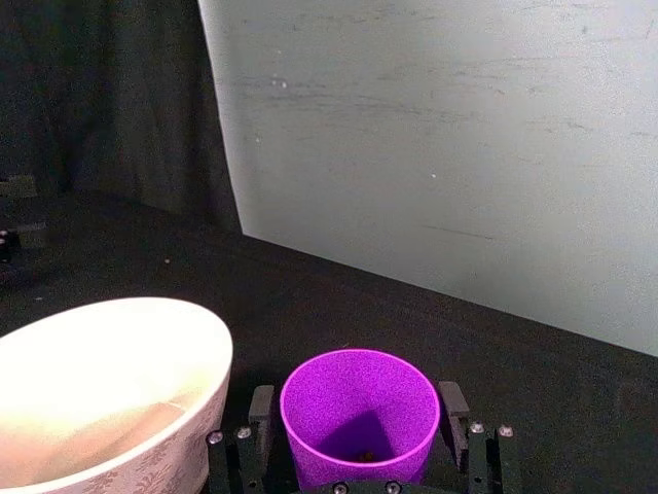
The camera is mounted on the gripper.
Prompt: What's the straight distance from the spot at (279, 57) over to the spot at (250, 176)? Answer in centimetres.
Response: approx 27.3 cm

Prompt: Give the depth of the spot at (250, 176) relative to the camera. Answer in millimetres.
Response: Roughly 940 mm.

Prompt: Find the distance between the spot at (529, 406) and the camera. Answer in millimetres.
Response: Somewhere near 271 mm.

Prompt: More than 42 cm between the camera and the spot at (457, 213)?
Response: Yes.

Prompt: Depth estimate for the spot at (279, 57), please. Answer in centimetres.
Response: It's 77.9 cm away.

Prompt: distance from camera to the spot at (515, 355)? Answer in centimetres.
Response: Roughly 31.5 cm.

